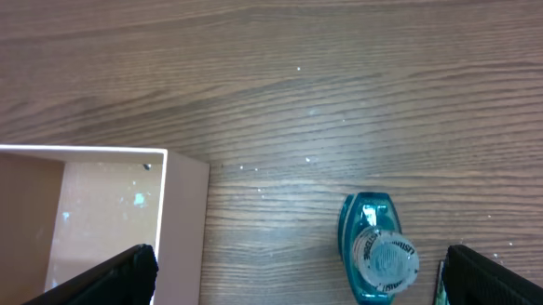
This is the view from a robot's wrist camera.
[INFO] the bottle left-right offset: 0.042 metres to the right
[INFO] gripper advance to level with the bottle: 0.048 metres
